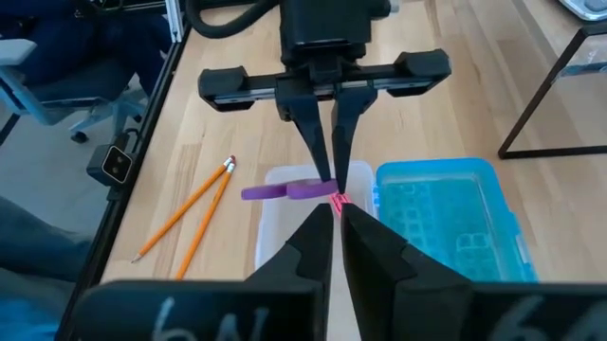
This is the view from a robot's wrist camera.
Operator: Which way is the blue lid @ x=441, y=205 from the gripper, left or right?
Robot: Right
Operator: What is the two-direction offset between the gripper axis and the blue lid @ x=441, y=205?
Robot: Right by 157 millimeters; down by 115 millimeters
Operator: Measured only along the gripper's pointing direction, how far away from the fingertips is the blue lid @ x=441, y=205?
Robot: Roughly 237 millimeters
